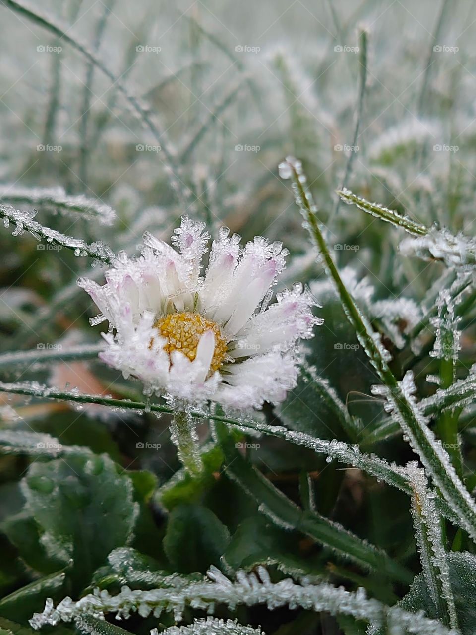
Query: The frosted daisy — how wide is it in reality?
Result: 2.2 centimeters
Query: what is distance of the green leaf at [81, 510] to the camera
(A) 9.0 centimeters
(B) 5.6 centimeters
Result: (A) 9.0 centimeters
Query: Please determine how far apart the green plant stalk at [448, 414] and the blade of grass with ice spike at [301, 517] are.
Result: 1.7 centimeters
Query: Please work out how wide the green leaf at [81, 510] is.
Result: 1.1 centimeters
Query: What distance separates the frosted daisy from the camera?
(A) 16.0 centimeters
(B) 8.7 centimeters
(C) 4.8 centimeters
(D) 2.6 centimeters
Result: (B) 8.7 centimeters
